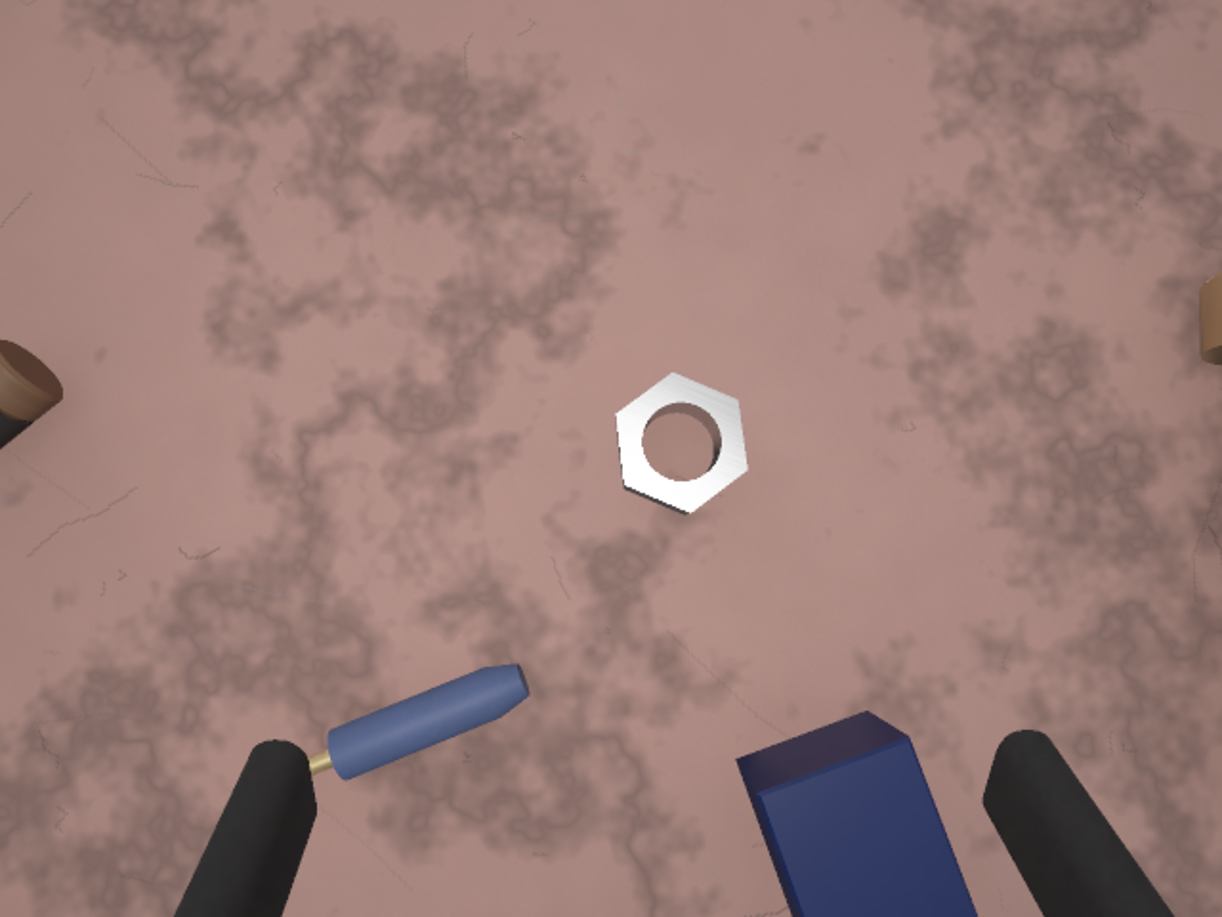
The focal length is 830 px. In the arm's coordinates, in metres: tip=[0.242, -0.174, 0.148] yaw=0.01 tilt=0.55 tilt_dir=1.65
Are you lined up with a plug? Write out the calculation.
Plug: at (421, 721)
Going straight down, the gripper lands at: (635, 674)
Gap right in the image ≈ -0.043 m
Gap up in the image ≈ -0.008 m
Image right, in the arm's axes = (cos(yaw), sin(yaw)) = (cos(0.01), sin(0.01)) = (1.000, 0.010)
Image up, in the arm's axes = (-sin(yaw), cos(yaw)) = (-0.010, 1.000)
Move = gap right × image right + gap up × image up = -0.043 × (1.000, 0.010) + (-0.008) × (-0.010, 1.000) = (-0.043, -0.008) m
Goal = tip + move = (0.242, -0.174) + (-0.043, -0.008) = (0.199, -0.182) m
Distance to move = √((-0.043)² + (-0.008)²) = 0.044 m
Lined up (within 0.02 m)? 0.044 ≥ 0.02, so no
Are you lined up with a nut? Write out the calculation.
Nut: at (697, 407)
Going straight down, the gripper lands at: (635, 674)
Gap right in the image ≈ 0.014 m
Gap up in the image ≈ 0.056 m
Image right, in the arm's axes = (cos(yaw), sin(yaw)) = (cos(0.01), sin(0.01)) = (1.000, 0.010)
Image up, in the arm's axes = (-sin(yaw), cos(yaw)) = (-0.010, 1.000)
Move = gap right × image right + gap up × image up = 0.014 × (1.000, 0.010) + 0.056 × (-0.010, 1.000) = (0.013, 0.056) m
Goal = tip + move = (0.242, -0.174) + (0.013, 0.056) = (0.255, -0.118) m
Distance to move = √(0.013² + 0.056²) = 0.057 m
Lined up (within 0.02 m)? 0.057 ≥ 0.02, so no
